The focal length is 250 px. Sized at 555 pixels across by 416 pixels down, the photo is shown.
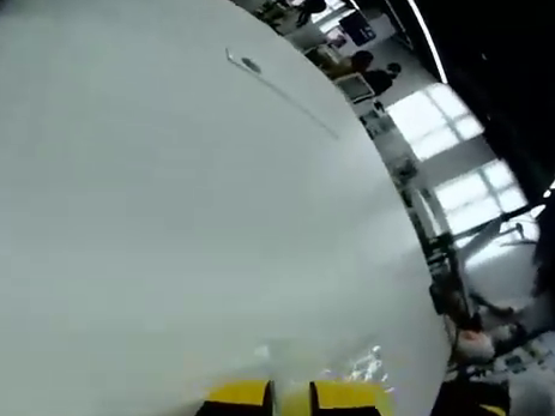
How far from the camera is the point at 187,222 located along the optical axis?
0.140 m

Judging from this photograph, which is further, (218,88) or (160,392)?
(218,88)

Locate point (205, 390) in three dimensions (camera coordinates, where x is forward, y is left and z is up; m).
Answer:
(0.094, 0.036, -0.084)

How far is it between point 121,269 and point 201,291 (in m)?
0.045

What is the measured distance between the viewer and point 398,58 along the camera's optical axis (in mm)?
4517

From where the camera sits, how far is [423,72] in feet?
13.588

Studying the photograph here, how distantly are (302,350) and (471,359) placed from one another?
5.663 feet

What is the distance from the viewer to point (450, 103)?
375.4 centimetres

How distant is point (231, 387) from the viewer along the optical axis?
8.1 centimetres

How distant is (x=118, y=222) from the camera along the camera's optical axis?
108 millimetres

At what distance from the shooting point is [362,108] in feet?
11.798

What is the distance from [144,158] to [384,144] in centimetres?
465.1

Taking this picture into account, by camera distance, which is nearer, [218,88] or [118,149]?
[118,149]

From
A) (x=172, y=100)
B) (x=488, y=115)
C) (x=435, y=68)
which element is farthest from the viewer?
(x=435, y=68)

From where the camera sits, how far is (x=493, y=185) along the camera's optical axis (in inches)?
121.59

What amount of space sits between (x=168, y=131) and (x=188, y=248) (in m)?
0.089

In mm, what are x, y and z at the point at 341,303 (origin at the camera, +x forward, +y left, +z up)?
(217, -59, -87)

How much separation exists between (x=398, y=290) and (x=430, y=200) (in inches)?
162.93

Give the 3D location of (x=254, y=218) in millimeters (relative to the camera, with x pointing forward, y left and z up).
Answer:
(186, 17, -8)

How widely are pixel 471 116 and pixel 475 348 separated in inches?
167.32

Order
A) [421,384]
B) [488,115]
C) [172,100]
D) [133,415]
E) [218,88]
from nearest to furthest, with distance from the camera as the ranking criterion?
[133,415] → [172,100] → [218,88] → [421,384] → [488,115]

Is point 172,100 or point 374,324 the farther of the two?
point 374,324

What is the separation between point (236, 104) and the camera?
255mm
